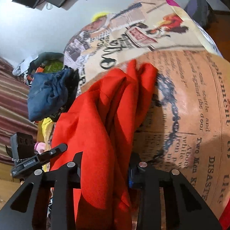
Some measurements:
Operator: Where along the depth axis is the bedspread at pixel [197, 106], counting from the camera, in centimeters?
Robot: It's roughly 11.7 centimeters from the lens.
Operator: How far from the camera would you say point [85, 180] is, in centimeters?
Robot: I'd say 6.3 centimeters.
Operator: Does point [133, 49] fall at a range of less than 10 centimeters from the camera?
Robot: no
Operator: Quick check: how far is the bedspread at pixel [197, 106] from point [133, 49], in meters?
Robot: I get 0.186 meters.
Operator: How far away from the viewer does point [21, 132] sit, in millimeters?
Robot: It's about 1230 millimeters away.
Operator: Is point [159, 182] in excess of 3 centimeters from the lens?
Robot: yes
